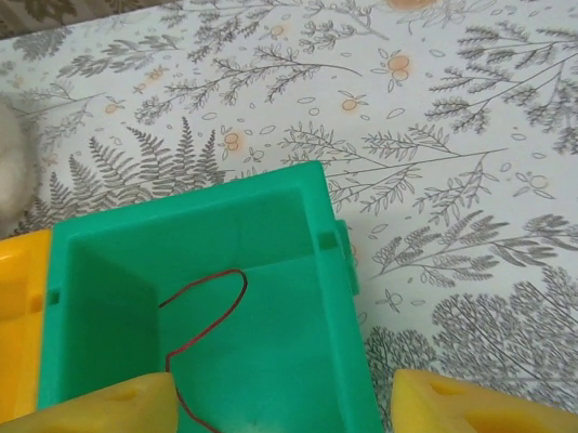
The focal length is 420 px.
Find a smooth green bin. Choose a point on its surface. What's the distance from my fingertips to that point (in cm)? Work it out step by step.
Where the fingertips would meet: at (284, 391), depth ≈ 9.3 cm
Smooth green bin: at (277, 377), depth ≈ 20.9 cm
Forward = object depth − fingertip depth = 20.9 − 9.3 = 11.6 cm
Right of the fingertips ≈ -0.2 cm
Down from the fingertips ≈ 3.7 cm
Distance = √(forward² + right² + down²) = √(11.6² + (-0.2)² + 3.7²) = 12.2 cm
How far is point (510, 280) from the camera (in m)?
0.205
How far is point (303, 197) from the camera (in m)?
0.161
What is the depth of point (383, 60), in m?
0.274
